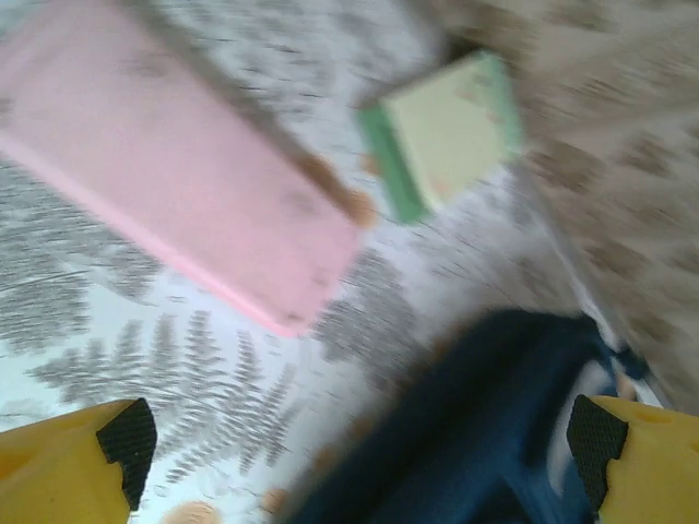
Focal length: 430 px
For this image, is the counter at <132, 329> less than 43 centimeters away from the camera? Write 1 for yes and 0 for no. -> 1
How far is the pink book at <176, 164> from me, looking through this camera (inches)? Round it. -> 9
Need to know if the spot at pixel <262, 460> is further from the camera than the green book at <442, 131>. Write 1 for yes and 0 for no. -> 0
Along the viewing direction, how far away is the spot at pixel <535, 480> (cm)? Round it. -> 26
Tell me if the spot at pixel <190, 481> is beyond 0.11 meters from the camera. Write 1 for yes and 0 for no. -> 1
